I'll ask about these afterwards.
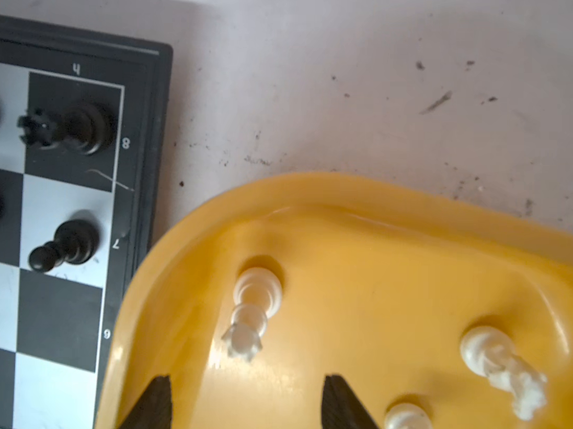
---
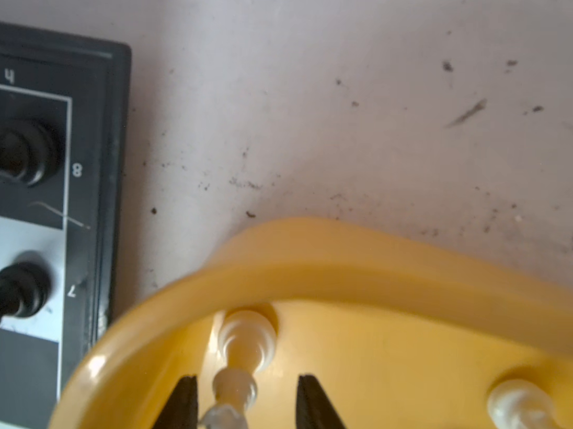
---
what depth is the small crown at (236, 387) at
about 9.5 centimeters

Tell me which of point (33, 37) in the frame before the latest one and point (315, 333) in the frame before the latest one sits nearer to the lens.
point (33, 37) in the frame before the latest one

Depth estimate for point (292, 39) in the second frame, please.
about 10.2 centimeters

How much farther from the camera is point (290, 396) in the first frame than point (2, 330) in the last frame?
5.0 centimeters

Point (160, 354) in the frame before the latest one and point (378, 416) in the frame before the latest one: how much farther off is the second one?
about 4.8 centimeters

